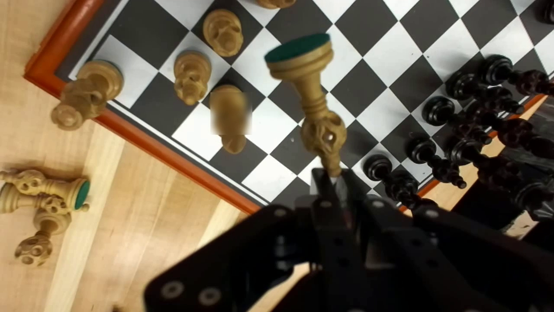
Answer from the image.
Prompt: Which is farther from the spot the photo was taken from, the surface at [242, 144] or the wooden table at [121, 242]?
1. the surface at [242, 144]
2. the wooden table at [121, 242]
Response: 2. the wooden table at [121, 242]

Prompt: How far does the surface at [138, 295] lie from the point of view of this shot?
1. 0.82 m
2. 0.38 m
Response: 2. 0.38 m

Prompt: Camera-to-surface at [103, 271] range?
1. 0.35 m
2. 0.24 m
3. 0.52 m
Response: 1. 0.35 m

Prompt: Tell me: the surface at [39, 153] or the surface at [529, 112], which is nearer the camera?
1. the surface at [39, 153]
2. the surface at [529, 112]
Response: 1. the surface at [39, 153]

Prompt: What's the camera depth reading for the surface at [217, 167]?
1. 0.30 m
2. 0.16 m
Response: 1. 0.30 m

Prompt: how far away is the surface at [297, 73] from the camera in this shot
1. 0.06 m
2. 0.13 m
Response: 2. 0.13 m

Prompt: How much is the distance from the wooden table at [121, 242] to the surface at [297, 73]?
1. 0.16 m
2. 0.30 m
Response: 2. 0.30 m

